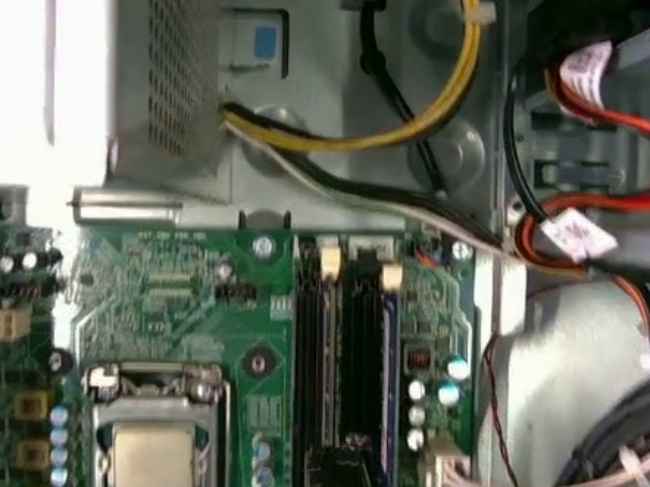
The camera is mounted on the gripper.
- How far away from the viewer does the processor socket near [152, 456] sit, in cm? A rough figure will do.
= 21
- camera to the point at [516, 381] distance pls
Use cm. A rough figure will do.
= 24
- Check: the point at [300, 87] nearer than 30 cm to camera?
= Yes.
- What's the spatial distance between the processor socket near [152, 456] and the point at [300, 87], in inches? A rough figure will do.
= 6
